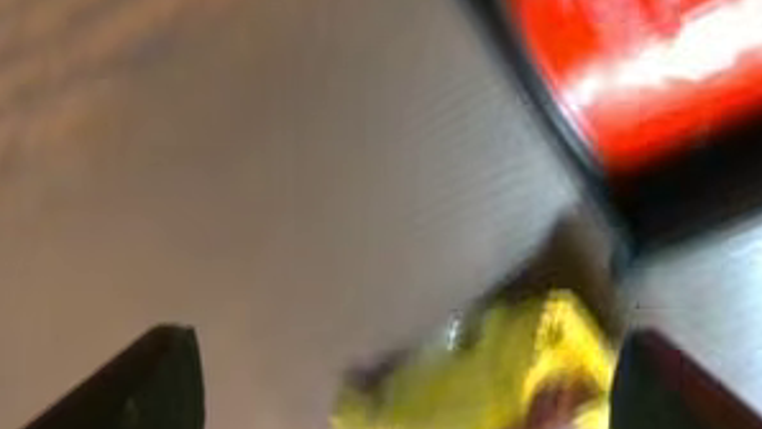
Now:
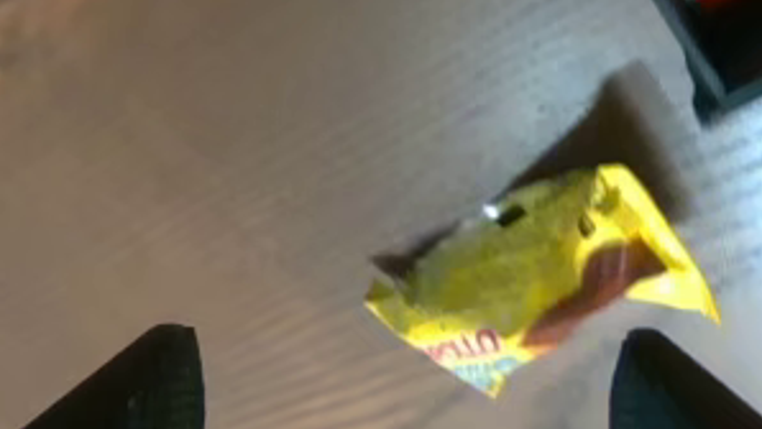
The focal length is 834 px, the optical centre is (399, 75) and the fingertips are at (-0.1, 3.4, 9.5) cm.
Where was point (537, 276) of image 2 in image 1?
[488, 400]
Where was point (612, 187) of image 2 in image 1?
[556, 322]
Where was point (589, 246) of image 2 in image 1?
[536, 374]
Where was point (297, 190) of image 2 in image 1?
[274, 307]
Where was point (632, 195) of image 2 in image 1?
[575, 330]
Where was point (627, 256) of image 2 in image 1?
[571, 384]
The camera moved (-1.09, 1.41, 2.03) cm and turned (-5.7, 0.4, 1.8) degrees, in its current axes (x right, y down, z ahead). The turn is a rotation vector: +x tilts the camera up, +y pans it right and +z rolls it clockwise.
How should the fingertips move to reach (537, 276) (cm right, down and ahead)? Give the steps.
Match in image 1: (488, 400)
Lens distortion: small
Without the rotation = (488, 400) rotated by (5.7, -0.4, -1.8) degrees = (488, 305)
Disparity in x = 488 - 537 = -49 px
Pixels from centre = 488 - 399 = 89 px
Depth = (focal length * move right - pixels from centre * move ahead) / disparity = (834 * (-1.09) - 89 * 2.03) / (-49) = (-909.06 - 180.67) / (-49) = -1089.73 / (-49) = 22.2 cm
Right of the camera = (x - centre x) * depth / focal length = (537 - 399) * 22.2 / 834 = 3.7 cm
Down from the camera = (y - centre y) * depth / focal length = (276 - 75) * 22.2 / 834 = 5.4 cm
From the fingertips = (right, down, depth) - fingertips = (3.7, 5.4, 22.2) - (-0.1, 3.4, 9.5) = (3.8, 2.0, 12.7) cm
Would closing now pinch that exact spot? no
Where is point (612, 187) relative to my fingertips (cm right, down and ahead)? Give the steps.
Match in image 1: (556, 322)
Lens distortion: small
Without the rotation = (556, 322) rotated by (5.7, -0.4, -1.8) degrees = (553, 229)
Disparity in x = 553 - 612 = -59 px
Pixels from centre = 553 - 399 = 154 px
Depth = (focal length * move right - pixels from centre * move ahead) / disparity = (834 * (-1.09) - 154 * 2.03) / (-59) = (-909.06 - 312.62) / (-59) = -1221.68 / (-59) = 20.7 cm
Right of the camera = (x - centre x) * depth / focal length = (612 - 399) * 20.7 / 834 = 5.3 cm
Down from the camera = (y - centre y) * depth / focal length = (187 - 75) * 20.7 / 834 = 2.8 cm
From the fingertips = (right, down, depth) - fingertips = (5.3, 2.8, 20.7) - (-0.1, 3.4, 9.5) = (5.4, -0.6, 11.2) cm
Would closing now pinch that exact spot? no
